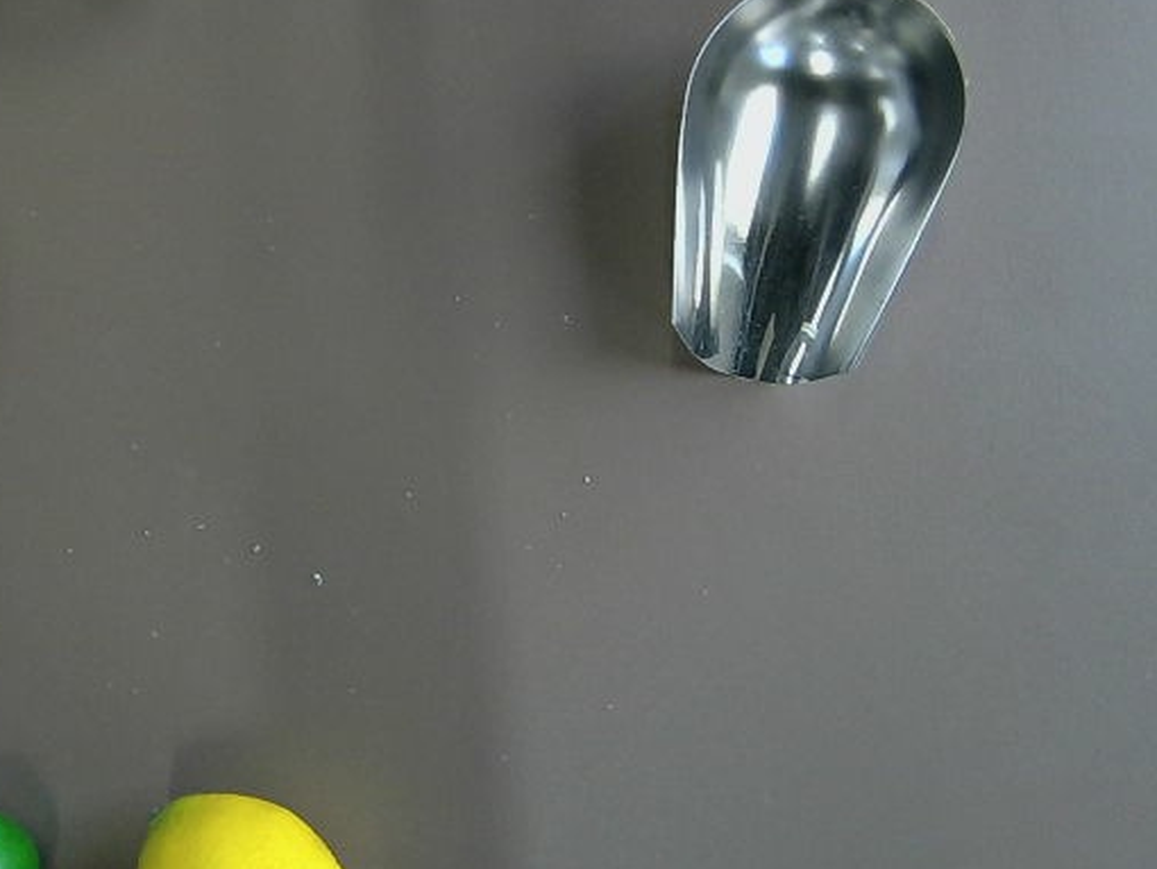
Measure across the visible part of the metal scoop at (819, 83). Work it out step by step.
Actual size ≈ 9.5 cm
Edges: (690, 76), (962, 91)
Apparent size = √((962 − 690)² + (91 − 76)²) = 272 px
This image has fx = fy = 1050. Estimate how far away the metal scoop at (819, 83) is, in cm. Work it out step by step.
Distance = focal length × actual size / apparent size = 1050 × 9.5 / 272 = 36.7 cm
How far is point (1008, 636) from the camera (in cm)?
39.6
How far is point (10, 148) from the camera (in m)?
0.44
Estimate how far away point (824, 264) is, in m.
0.39
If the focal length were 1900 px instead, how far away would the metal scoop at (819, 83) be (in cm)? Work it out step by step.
Distance = focal length × actual size / apparent size = 1900 × 9.5 / 272 = 66.4 cm
